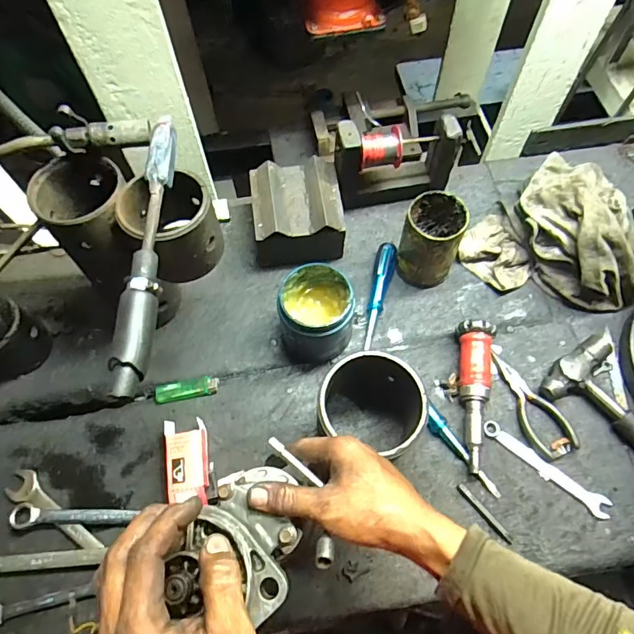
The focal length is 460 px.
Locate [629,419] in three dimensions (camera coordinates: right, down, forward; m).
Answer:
(0.361, 0.118, 0.537)

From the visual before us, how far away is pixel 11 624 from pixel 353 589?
361 mm

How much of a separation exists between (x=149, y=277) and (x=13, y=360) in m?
0.320

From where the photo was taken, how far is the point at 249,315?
2.102 feet

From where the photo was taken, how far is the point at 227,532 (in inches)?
13.70

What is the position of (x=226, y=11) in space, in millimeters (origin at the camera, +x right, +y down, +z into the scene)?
(-346, -1170, 1780)

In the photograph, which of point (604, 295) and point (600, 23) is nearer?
point (604, 295)

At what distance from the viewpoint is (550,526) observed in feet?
1.691

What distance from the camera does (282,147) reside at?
3.239 ft

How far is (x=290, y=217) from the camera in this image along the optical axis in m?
0.619

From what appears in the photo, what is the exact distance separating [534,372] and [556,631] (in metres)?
0.357

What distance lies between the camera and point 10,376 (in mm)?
589

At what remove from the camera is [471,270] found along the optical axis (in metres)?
0.672

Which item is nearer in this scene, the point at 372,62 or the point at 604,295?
the point at 604,295

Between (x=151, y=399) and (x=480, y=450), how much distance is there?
0.412m

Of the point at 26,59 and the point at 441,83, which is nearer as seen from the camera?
the point at 441,83

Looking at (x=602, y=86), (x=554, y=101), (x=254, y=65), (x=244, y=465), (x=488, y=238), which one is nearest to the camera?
(x=244, y=465)

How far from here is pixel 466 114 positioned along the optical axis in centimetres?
116.0

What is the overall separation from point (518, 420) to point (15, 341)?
2.061 ft

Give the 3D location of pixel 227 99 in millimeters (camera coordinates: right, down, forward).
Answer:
(-379, -923, 1975)

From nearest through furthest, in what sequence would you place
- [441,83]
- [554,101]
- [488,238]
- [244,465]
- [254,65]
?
[244,465] < [488,238] < [554,101] < [441,83] < [254,65]

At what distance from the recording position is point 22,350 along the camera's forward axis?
0.584m

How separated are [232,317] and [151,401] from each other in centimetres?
15.0
